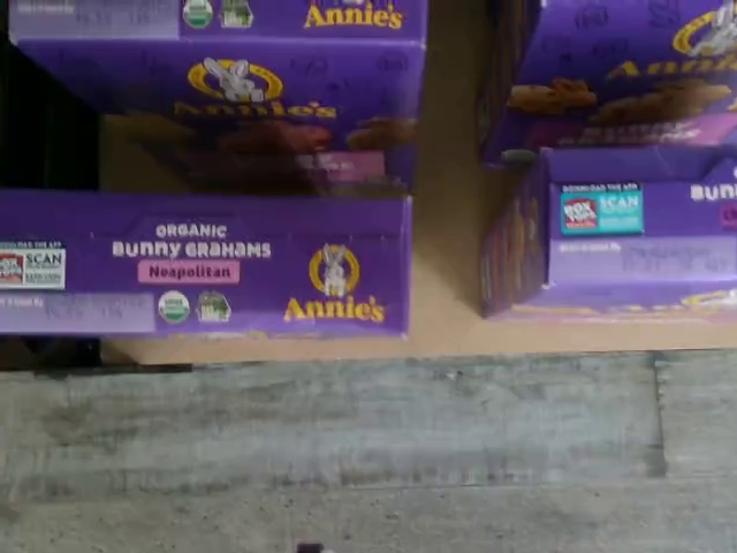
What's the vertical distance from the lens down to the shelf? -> It's 16.3 inches up.
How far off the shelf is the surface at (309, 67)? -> It's 7.2 inches up.
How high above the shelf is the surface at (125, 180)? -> Its height is 0.0 inches.
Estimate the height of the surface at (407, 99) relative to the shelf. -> It's 6.0 inches up.
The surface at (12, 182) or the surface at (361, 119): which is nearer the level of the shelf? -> The surface at (12, 182) is lower.
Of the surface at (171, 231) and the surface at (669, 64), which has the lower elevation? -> The surface at (669, 64) is lower.
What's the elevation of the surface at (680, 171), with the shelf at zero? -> It's 8.0 inches up.
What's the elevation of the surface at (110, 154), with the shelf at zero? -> It's 0.0 inches up.
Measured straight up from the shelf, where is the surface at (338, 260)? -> It's 8.0 inches up.
